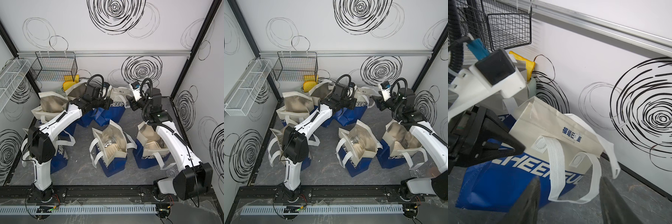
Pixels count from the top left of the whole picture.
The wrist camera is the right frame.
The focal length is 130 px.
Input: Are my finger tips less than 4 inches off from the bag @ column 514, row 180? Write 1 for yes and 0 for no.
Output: 0
